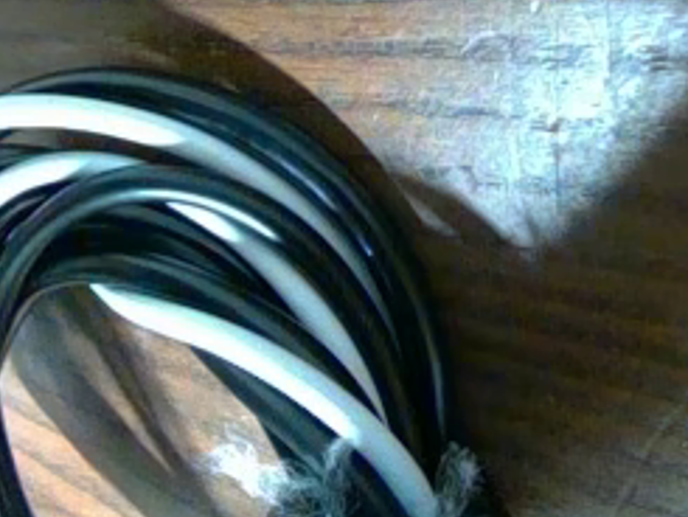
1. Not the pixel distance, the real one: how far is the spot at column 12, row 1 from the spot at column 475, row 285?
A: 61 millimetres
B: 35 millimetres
A
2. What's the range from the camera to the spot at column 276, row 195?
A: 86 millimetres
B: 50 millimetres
A
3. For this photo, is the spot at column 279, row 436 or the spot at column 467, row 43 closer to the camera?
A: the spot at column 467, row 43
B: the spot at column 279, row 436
A
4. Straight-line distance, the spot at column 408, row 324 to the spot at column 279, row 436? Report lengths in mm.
21 millimetres
